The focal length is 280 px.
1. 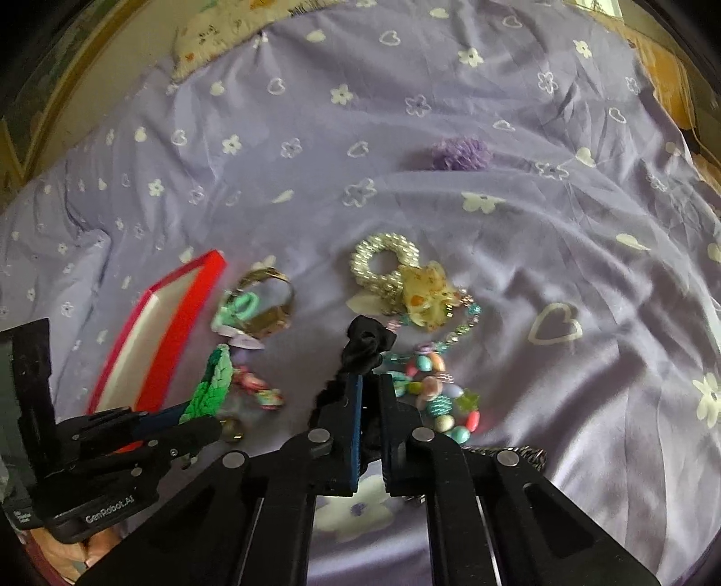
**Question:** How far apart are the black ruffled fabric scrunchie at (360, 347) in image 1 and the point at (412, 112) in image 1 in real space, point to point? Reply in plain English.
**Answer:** A string stretched from the black ruffled fabric scrunchie at (360, 347) in image 1 to the point at (412, 112) in image 1 would measure 44.0 centimeters.

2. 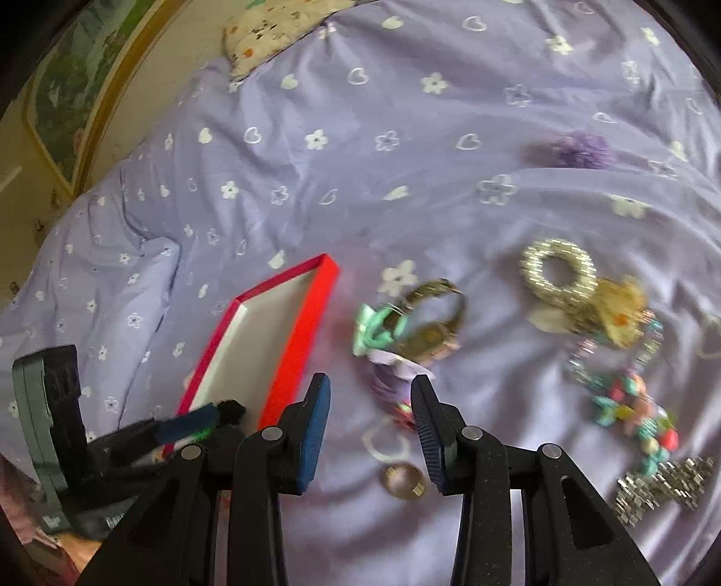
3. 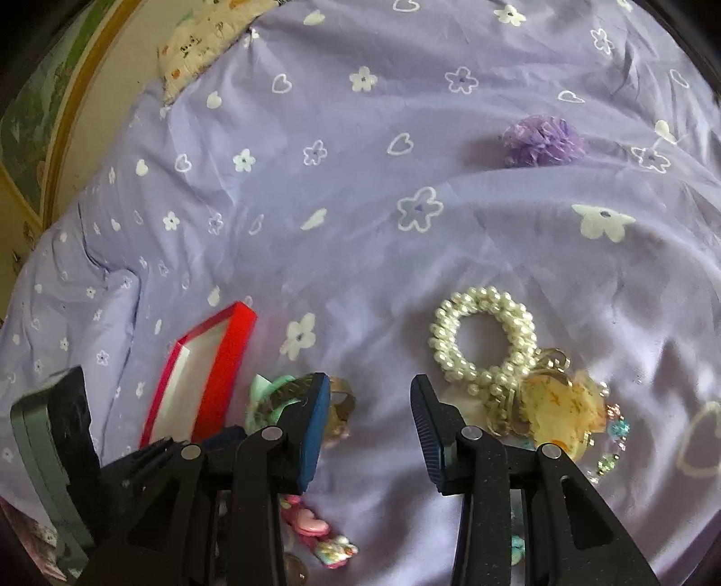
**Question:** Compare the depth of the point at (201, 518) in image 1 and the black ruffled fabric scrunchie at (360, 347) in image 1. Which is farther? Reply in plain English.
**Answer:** Of the point at (201, 518) in image 1 and the black ruffled fabric scrunchie at (360, 347) in image 1, the more remote from the camera is the black ruffled fabric scrunchie at (360, 347) in image 1.

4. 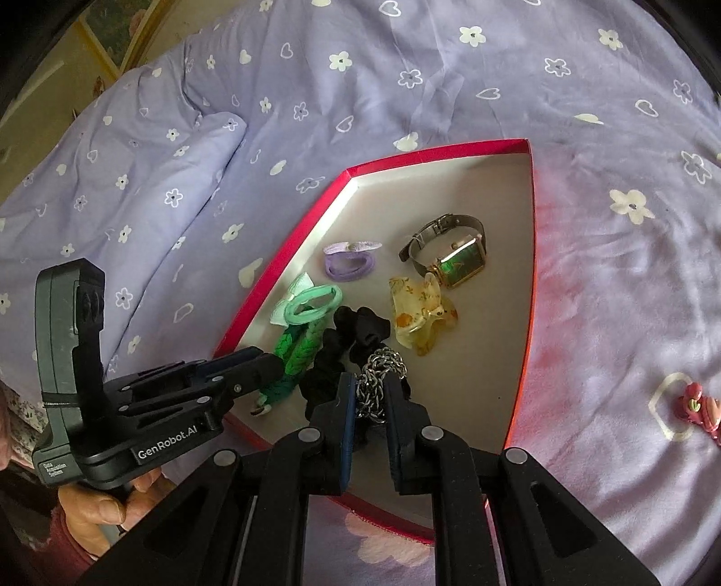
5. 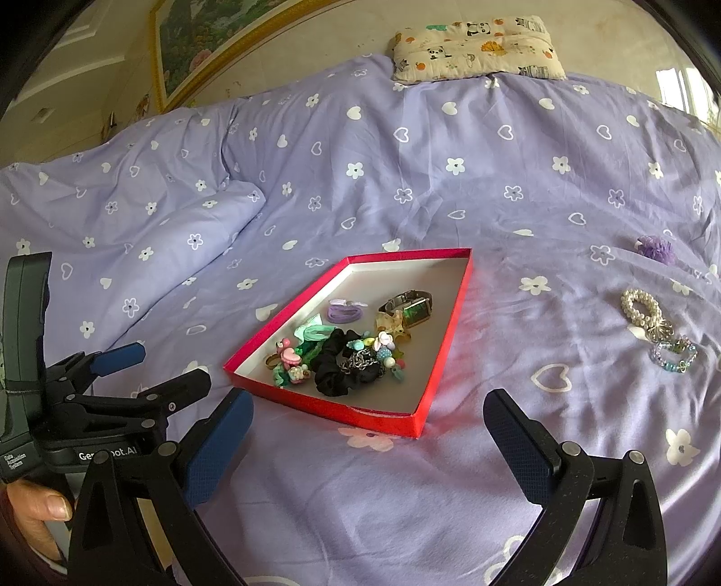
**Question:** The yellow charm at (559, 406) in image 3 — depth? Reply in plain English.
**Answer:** Along the camera's viewing axis, the yellow charm at (559, 406) in image 3 is 8.1 centimeters out.

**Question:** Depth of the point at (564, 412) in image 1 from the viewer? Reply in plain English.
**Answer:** Along the camera's viewing axis, the point at (564, 412) in image 1 is 10.9 centimeters out.

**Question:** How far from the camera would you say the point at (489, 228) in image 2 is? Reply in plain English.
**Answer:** In camera coordinates, the point at (489, 228) in image 2 has a depth of 23.3 centimeters.

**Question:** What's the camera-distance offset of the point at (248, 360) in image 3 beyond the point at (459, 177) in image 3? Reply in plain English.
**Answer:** With the point at (459, 177) in image 3 set to zero depth, the point at (248, 360) in image 3 sits at 5.2 centimeters.

